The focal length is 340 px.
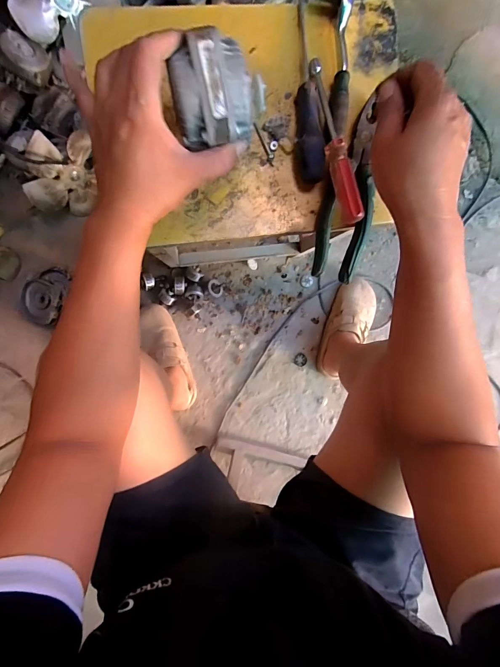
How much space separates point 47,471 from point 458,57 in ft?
3.96

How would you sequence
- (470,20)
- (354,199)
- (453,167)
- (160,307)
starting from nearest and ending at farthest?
(453,167), (354,199), (160,307), (470,20)

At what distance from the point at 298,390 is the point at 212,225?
552 mm

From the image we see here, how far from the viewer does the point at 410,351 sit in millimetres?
296

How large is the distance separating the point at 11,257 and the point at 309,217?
71.0 centimetres

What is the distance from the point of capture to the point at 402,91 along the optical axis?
283mm

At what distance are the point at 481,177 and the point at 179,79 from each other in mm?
869

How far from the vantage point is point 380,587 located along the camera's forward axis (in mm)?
395

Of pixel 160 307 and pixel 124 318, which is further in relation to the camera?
pixel 160 307

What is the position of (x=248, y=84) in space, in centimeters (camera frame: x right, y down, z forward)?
(-0.1, -19.9, 26.9)

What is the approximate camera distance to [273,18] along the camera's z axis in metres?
0.36

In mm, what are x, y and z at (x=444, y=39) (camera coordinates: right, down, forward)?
(493, -743, 853)

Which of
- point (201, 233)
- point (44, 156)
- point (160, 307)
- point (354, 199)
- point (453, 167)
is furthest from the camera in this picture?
point (160, 307)

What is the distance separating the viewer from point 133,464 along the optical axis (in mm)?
369

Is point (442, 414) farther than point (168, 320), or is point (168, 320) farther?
point (168, 320)

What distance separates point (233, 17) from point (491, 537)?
20.53 inches

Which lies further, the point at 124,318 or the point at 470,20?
the point at 470,20

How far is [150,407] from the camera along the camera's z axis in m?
0.40

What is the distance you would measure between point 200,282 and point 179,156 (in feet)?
1.65

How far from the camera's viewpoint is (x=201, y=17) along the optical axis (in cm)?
34.7

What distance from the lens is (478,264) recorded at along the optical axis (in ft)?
2.80

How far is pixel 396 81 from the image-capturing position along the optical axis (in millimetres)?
284

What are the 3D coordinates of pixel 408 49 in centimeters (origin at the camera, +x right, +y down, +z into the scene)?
(40.8, -73.0, 86.6)
